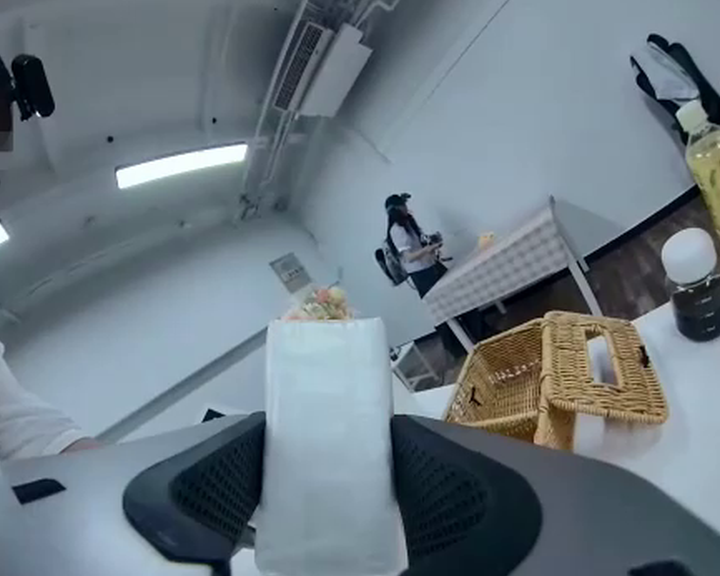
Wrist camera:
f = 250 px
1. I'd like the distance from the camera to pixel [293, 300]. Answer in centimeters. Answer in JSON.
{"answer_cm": 317.6}
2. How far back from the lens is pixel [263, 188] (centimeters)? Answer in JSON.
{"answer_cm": 300.6}
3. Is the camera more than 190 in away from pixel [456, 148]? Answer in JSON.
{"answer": false}
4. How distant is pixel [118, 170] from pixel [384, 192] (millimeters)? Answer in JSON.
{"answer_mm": 2504}
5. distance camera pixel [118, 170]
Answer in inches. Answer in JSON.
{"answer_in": 47.6}
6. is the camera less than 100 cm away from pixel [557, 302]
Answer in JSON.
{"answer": false}
